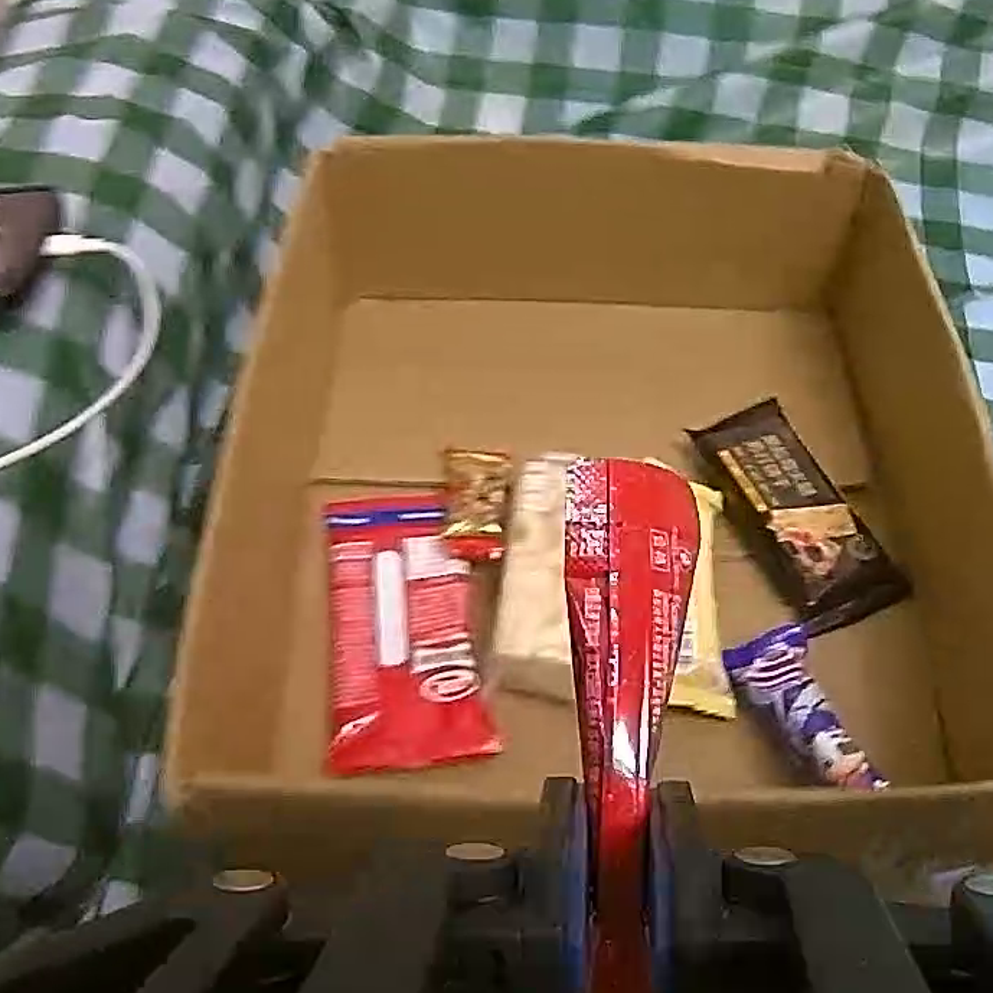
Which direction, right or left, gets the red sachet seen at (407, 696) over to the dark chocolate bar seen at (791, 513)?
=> right
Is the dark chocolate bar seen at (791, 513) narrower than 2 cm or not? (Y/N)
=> N
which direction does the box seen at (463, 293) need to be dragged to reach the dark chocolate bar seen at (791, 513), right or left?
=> right
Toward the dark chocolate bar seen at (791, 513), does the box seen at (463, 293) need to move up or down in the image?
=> down
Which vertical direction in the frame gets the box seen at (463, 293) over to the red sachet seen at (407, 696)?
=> down
